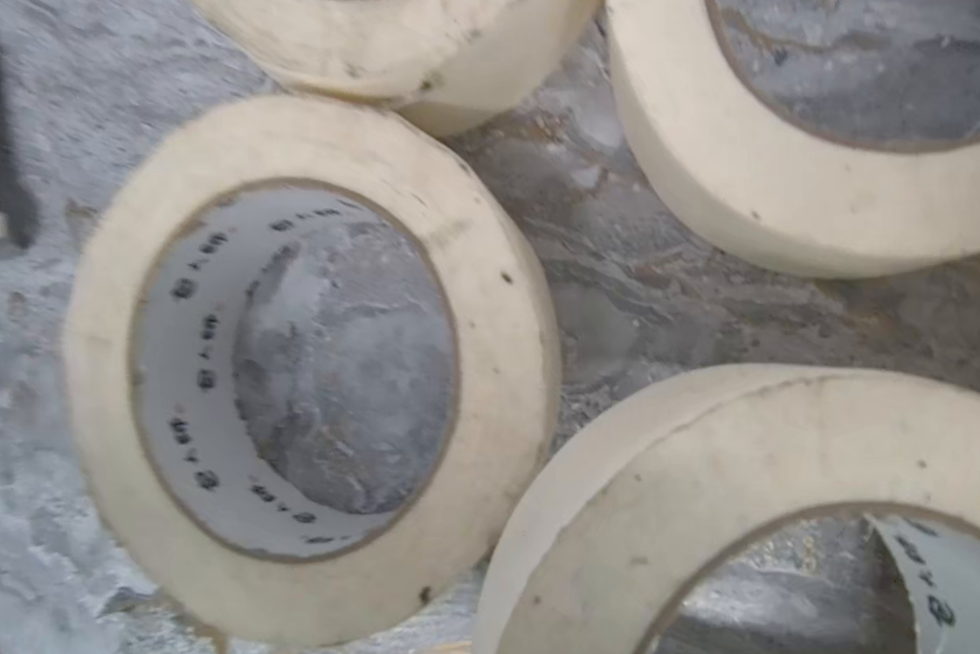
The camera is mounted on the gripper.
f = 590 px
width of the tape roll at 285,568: 11 centimeters
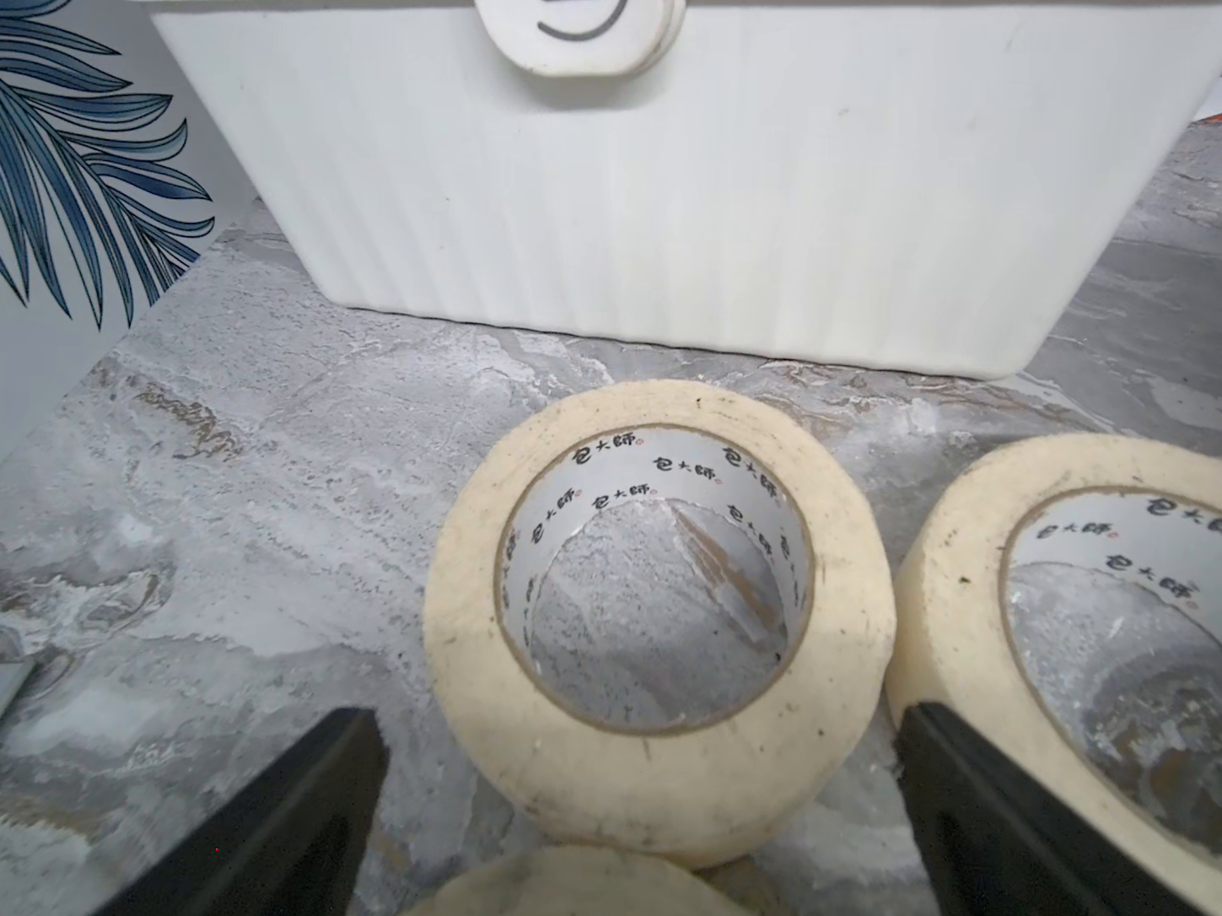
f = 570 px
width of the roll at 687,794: 11 centimeters
